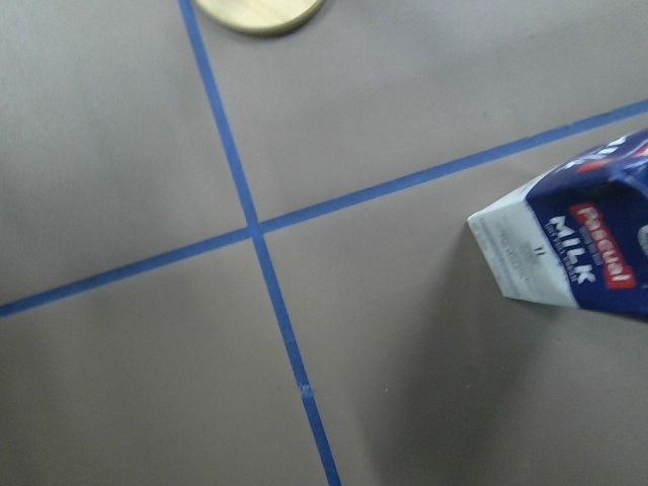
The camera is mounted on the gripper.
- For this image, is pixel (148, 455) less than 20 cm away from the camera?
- No
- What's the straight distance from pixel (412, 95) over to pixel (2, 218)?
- About 35.2 cm
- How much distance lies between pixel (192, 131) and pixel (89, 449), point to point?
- About 27.2 cm
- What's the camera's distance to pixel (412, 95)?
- About 38.4 cm
